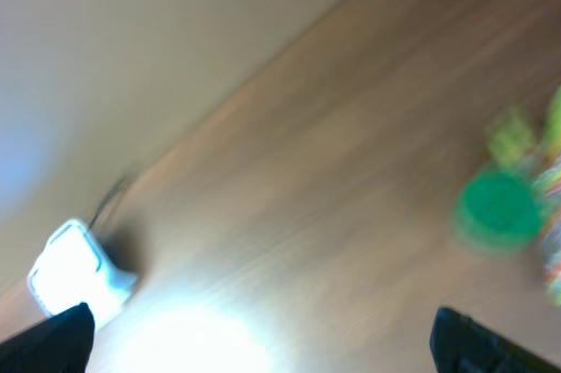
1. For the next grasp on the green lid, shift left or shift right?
right
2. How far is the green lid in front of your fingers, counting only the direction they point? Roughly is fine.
23 centimetres
